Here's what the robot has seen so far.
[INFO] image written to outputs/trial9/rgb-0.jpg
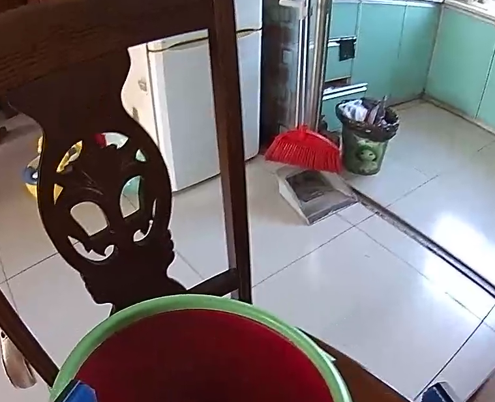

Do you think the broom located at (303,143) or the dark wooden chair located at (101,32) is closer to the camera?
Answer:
The dark wooden chair is closer to the camera.
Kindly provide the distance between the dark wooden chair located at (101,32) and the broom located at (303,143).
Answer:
I'd say 1.21 m.
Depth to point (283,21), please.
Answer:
The depth is 1.47 m.
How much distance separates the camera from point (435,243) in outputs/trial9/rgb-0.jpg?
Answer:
I'd estimate 1.41 m.
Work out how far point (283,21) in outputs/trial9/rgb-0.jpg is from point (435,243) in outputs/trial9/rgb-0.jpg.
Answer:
Approximately 1.04 m.
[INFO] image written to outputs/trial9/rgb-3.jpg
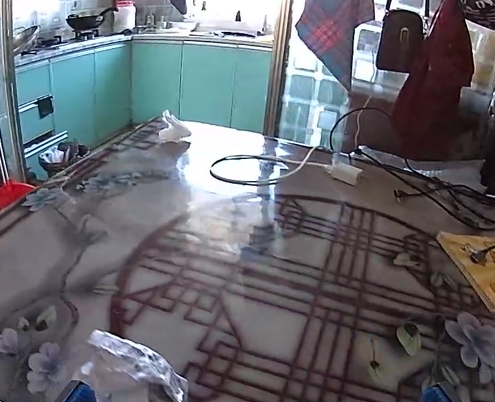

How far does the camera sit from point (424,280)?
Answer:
It's roughly 0.42 m from the lens.
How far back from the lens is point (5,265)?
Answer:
0.39 m.
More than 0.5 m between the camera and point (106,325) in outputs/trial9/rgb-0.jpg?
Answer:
No
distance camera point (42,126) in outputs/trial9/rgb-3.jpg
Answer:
I'd estimate 2.13 m.
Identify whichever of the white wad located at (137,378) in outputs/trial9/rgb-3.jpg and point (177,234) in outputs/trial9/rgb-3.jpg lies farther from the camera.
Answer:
It's point (177,234) in outputs/trial9/rgb-3.jpg.
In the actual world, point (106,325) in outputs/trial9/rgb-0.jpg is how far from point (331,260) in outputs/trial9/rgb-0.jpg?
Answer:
I get 1.10 m.
